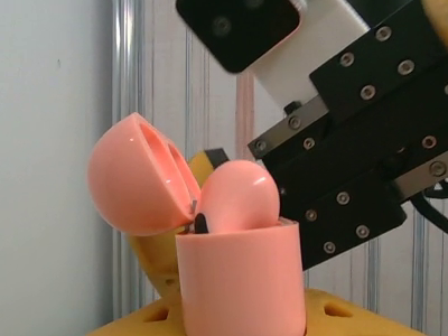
- Give me the range from the camera to the coral-pink charging case at (x=237, y=318).
- 7.0 centimeters
- How far off is the surface at (x=391, y=297) from whoever took this picture?
- 69.8 centimeters
- How far away from the viewer does the surface at (x=282, y=204) sit?
- 18.6 centimeters
- Which is nearer to the camera, would you say: the surface at (x=354, y=200) or the surface at (x=204, y=223)?
- the surface at (x=204, y=223)
- How far away does the surface at (x=83, y=98) sit from the point where this was shot?
- 85.7 centimeters
- Straight-line distance, the coral-pink charging case at (x=237, y=318) to the surface at (x=132, y=178)?
- 2.8 centimeters
